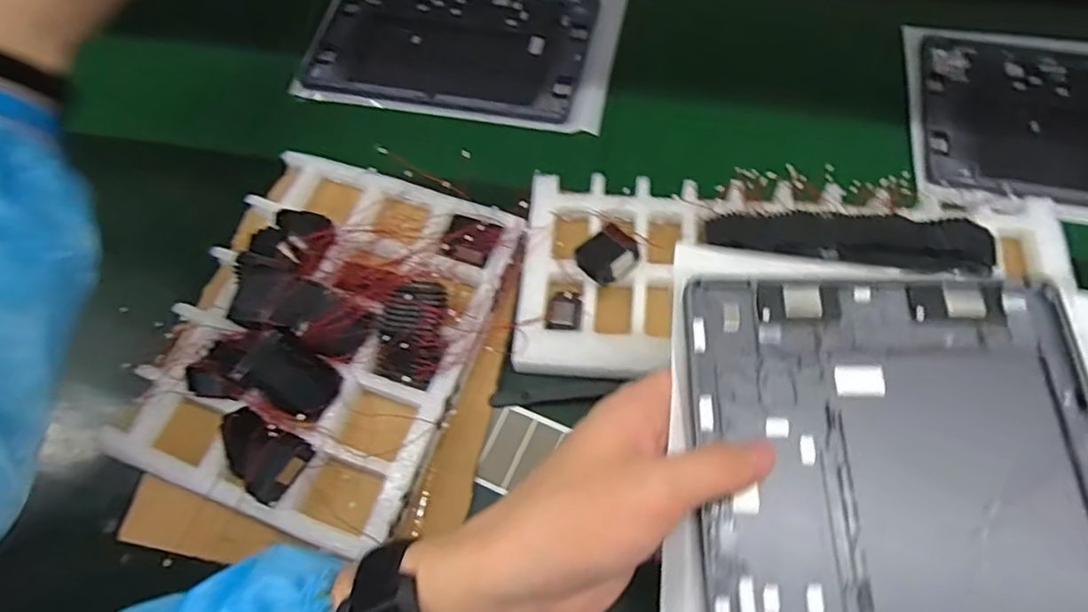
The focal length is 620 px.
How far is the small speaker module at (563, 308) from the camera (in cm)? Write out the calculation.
Endpoints: (563, 290), (563, 330)
Physical size ≈ 2.9 cm
Apparent size = 330 − 290 = 40 px
Depth = focal length × physical size ÷ apparent size = 620 × 2.9 ÷ 40 = 45.0 cm
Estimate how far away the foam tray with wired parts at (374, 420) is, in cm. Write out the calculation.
Endpoints: (356, 166), (241, 555)
Physical size ≈ 28.4 cm
Apparent size = √((356 − 241)² + (555 − 166)²) = 406 px
Depth = focal length × physical size ÷ apparent size = 620 × 28.4 ÷ 406 = 43.4 cm
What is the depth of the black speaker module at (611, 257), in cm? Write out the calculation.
Endpoints: (588, 276), (629, 235)
Physical size ≈ 4.1 cm
Apparent size = √((629 − 588)² + (276 − 235)²) = 58 px
Depth = focal length × physical size ÷ apparent size = 620 × 4.1 ÷ 58 = 43.8 cm
